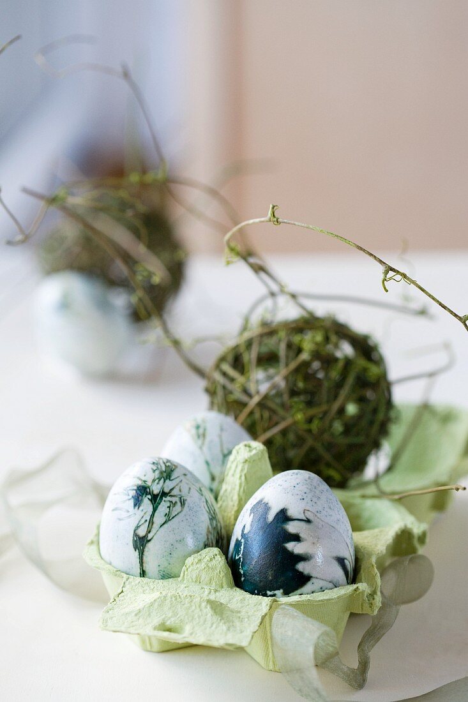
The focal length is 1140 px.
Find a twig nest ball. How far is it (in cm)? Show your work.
Pixel: (306, 394)
Endpoints: (225, 350), (384, 436)
Span in the image = sqrt((384 - 225)**2 + (436 - 350)**2) = 181 px
Real span ~ 8.0 cm
Distance = focal length * real span / span in the image = 1140 * 8.0 / 181 = 50.4 cm
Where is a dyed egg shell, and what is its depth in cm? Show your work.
Pixel: (292, 539)
Endpoints: (249, 591), (330, 490)
Span in the image = sqrt((330 - 249)**2 + (591 - 490)**2) = 129 px
Real span ~ 4.6 cm
Distance = focal length * real span / span in the image = 1140 * 4.6 / 129 = 40.7 cm
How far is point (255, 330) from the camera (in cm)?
51.2
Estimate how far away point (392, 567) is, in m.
0.436
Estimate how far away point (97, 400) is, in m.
0.714
